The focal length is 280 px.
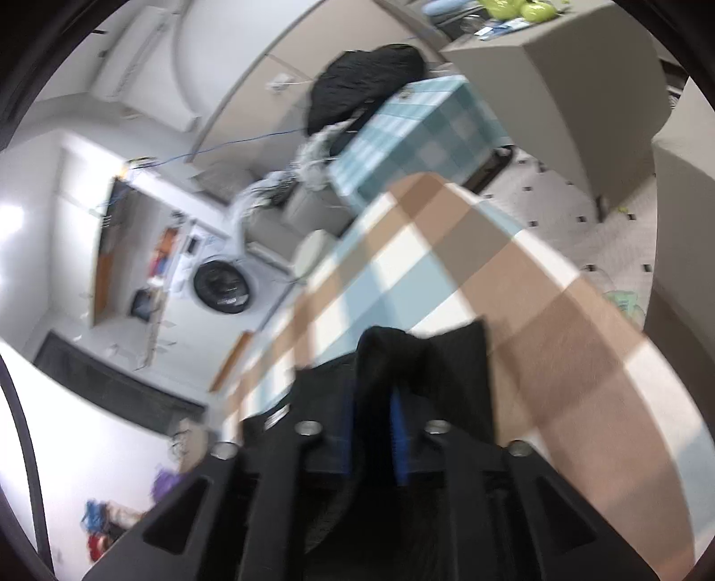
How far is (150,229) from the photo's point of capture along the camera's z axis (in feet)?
6.335

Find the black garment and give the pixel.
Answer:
(452,358)

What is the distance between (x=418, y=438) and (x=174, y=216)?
2.236m

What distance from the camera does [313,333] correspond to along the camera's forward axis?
1.262 ft

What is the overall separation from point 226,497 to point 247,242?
1.642 metres

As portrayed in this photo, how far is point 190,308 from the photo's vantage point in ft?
6.217

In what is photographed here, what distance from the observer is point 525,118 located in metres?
0.430

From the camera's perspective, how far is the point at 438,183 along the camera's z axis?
12.01 inches

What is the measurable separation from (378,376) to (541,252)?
0.501ft

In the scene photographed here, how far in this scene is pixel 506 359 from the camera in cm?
16.7

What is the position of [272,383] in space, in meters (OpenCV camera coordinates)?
(-0.160, 0.122, 0.418)

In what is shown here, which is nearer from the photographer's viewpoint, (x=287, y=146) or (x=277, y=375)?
(x=277, y=375)

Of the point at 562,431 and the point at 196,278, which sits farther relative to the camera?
the point at 196,278

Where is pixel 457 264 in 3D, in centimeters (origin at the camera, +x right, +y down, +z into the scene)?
(7.9, -4.0, 23.5)

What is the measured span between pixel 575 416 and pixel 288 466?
150 mm

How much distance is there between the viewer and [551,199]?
25.17 inches

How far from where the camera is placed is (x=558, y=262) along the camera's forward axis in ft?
0.521

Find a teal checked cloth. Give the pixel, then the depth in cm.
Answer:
(425,130), 68.7 cm

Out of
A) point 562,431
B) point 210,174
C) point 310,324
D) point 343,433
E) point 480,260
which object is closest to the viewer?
point 343,433
